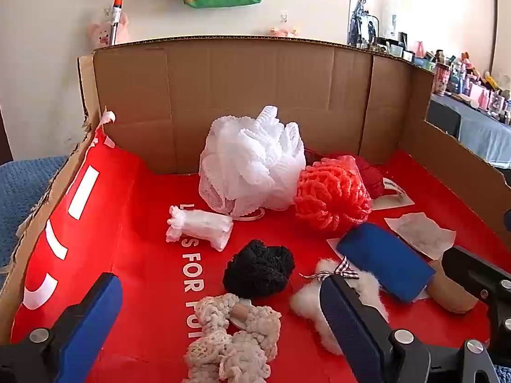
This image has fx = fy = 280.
In the real world, how wide is the black ball? Tell me briefly.

Around 3.4 centimeters across.

Which one is less deep in the scene, the black ball or the cardboard box? Tell me briefly.

The closer one is the black ball.

distance from the cardboard box seen at 352,100 to the black ball seen at 261,271? Tell me briefly.

My estimate is 22.7 centimeters.

